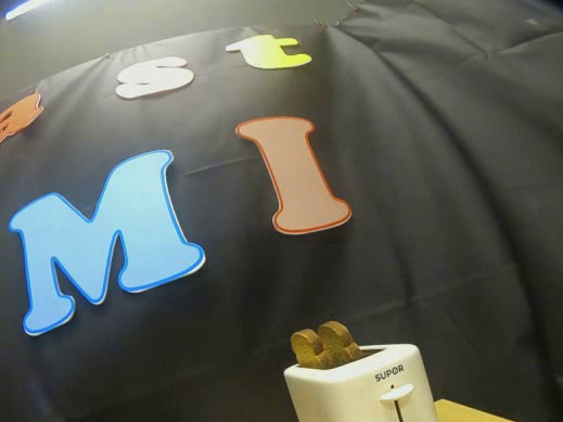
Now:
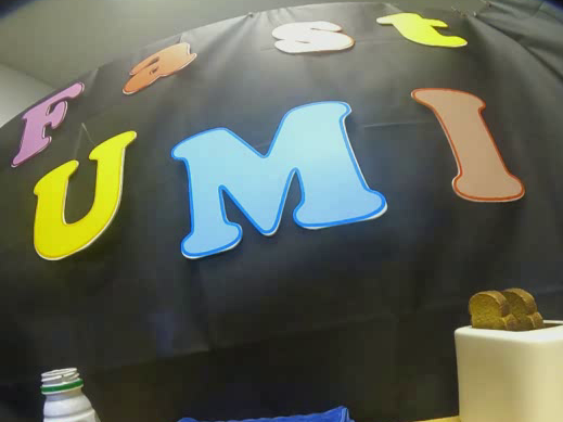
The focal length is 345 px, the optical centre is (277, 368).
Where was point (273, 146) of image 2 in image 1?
[98, 209]
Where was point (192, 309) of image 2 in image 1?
[43, 383]
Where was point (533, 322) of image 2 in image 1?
[349, 354]
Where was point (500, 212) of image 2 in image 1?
[327, 239]
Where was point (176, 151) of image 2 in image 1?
[13, 222]
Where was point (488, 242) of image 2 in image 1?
[313, 273]
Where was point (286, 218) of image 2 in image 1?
[113, 284]
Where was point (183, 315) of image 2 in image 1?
[37, 390]
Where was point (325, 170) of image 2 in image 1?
[146, 229]
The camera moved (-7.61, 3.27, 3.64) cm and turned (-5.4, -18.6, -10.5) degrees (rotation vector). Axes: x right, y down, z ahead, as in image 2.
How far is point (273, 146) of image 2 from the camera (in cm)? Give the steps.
Match in image 1: (98, 209)
Lens distortion: too large to triangulate
Estimated depth: about 50.7 cm
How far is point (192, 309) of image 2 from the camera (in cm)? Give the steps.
Match in image 1: (43, 383)
Lens distortion: too large to triangulate
Estimated depth: about 57.3 cm
